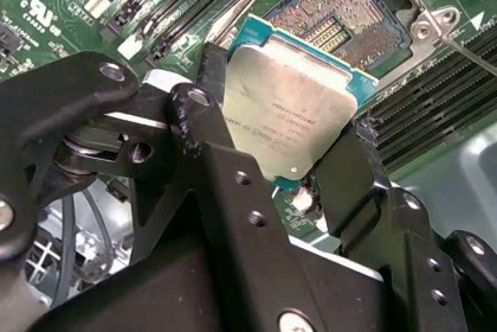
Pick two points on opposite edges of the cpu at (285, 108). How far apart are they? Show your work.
Physical size ≈ 3.9 cm
Opposite edges: (226, 76), (337, 136)
Size in pixels = √((337 − 226)² + (136 − 76)²) = 126 px
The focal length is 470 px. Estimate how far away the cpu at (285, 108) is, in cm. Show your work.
Depth = focal length × physical size ÷ size in pixels = 470 × 3.9 ÷ 126 = 14.5 cm
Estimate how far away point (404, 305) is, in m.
0.082
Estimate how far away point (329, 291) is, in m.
0.082
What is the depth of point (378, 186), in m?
0.123
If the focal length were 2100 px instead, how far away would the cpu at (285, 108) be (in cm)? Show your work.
Depth = focal length × physical size ÷ size in pixels = 2100 × 3.9 ÷ 126 = 65.0 cm
